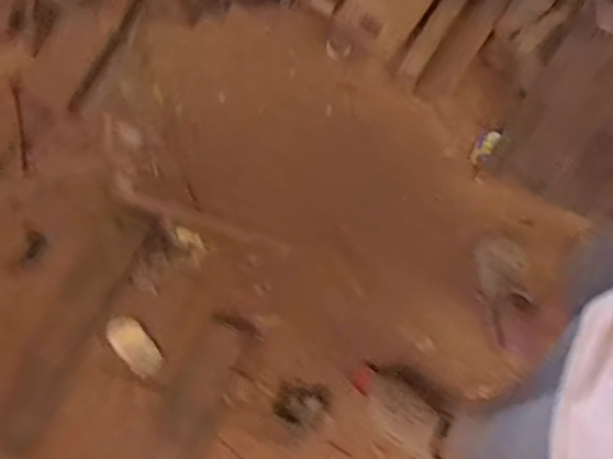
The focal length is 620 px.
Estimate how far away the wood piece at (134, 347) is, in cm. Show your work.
Edge pixels: (109, 319), (157, 377)
True size ≈ 16.1 cm
Apparent size = √((157 − 109)² + (377 − 319)²) = 75 px
Depth = focal length × true size ÷ apparent size = 620 × 16.1 ÷ 75 = 133.1 cm
